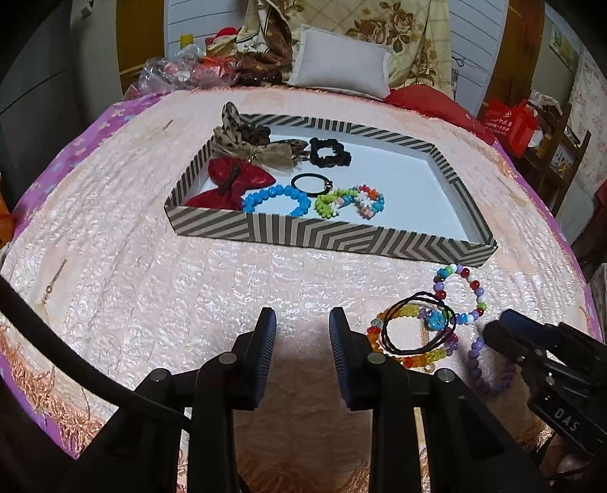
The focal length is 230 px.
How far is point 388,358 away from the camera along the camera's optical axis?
7.6cm

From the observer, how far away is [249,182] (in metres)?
0.24

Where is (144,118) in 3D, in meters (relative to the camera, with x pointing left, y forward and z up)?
(0.385, 0.393, 0.330)

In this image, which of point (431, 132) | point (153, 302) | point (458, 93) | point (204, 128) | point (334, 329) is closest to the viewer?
point (334, 329)

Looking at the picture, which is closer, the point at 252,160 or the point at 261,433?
the point at 261,433

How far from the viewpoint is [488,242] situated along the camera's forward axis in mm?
196

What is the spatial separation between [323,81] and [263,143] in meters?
0.68

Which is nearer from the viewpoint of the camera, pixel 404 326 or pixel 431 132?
pixel 404 326

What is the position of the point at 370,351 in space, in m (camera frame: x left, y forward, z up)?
(-0.026, 0.083, -0.038)

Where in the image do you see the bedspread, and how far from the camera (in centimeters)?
(151, 284), 16.5 centimeters

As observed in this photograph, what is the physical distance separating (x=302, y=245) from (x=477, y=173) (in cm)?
43.9

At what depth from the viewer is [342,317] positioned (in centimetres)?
10.8

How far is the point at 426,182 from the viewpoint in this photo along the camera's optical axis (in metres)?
0.30

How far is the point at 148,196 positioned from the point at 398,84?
1088 millimetres

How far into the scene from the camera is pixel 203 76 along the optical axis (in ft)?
2.02

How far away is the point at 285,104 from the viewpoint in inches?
17.84

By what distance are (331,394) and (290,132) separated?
0.34 metres

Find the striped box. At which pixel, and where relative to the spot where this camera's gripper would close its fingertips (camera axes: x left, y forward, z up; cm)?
(333, 235), offset (-2.4, 5.4, 5.0)

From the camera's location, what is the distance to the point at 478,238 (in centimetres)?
21.3
